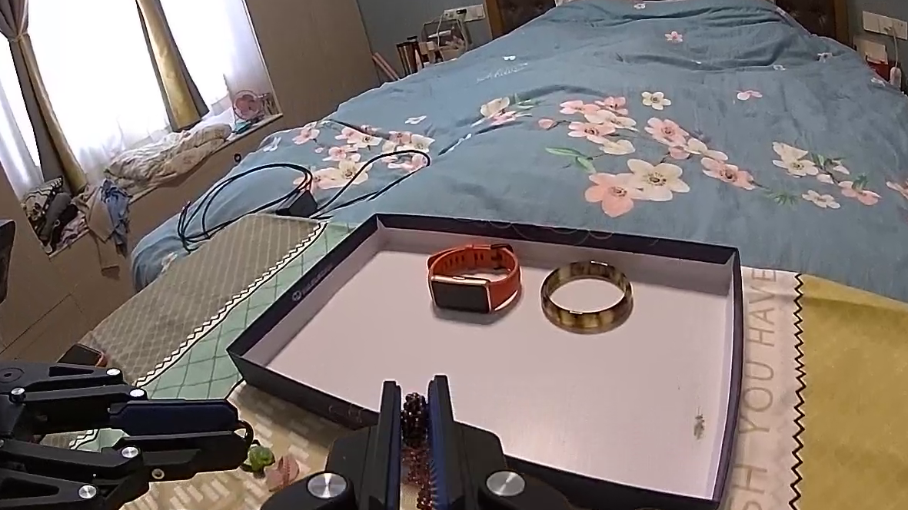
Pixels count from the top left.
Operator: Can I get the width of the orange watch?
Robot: A grasp on the orange watch requires a jaw opening of about 6.2cm.
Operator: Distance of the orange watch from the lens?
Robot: Looking through the camera, the orange watch is about 31.2cm away.
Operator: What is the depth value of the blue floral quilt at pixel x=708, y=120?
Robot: The estimated depth of the blue floral quilt from the camera is 70.6cm.
